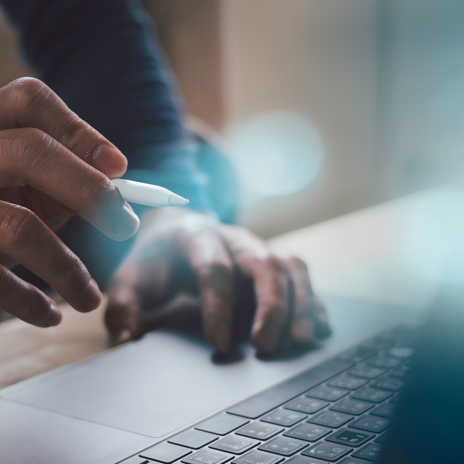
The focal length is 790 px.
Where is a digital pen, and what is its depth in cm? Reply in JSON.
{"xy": [148, 193], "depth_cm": 37.0}
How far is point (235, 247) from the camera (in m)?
0.55
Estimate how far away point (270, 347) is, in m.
0.46
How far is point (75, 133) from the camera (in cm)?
37.8
